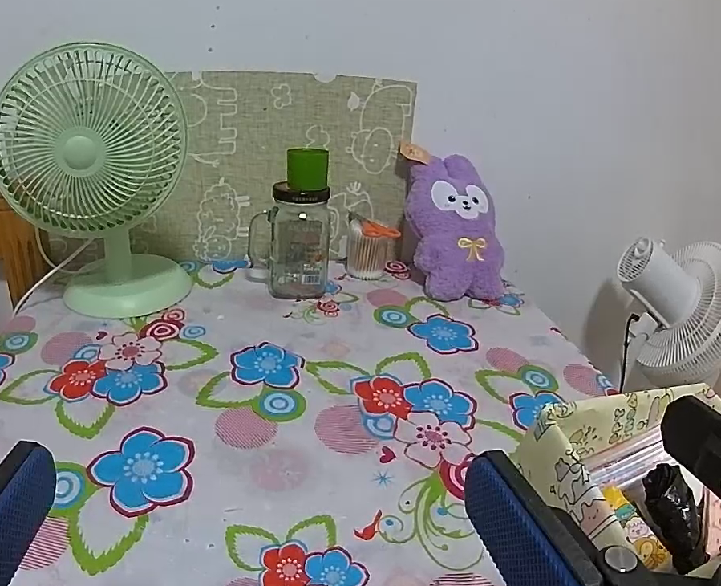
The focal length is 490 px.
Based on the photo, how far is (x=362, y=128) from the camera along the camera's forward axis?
70.0 centimetres

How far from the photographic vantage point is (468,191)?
0.694 m

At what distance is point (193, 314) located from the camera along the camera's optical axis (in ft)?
1.846

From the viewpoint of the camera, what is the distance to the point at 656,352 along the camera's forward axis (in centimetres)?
78.3

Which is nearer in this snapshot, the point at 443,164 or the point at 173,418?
the point at 173,418

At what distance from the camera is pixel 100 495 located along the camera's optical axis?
0.298m

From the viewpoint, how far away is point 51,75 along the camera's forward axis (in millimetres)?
373

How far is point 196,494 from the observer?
32.0cm

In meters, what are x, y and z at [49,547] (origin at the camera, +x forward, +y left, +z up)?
(0.246, 0.197, -0.171)

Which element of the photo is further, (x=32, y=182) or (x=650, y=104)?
(x=650, y=104)

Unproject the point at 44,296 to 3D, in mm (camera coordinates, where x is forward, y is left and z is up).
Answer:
(558, 415, -3)

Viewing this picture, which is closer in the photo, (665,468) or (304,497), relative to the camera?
(665,468)

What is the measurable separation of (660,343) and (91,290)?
3.025 ft

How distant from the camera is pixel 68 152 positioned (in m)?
0.399

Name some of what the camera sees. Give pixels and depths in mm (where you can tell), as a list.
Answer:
- cotton-swab jar (369, 250): 691 mm
- green desk fan (92, 178): 425 mm
- glass mug jar (298, 242)
- purple plush bunny (461, 230): 665 mm

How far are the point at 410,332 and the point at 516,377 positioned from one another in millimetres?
137

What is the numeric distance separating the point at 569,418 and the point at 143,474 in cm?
30.7

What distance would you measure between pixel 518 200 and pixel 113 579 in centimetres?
78.0
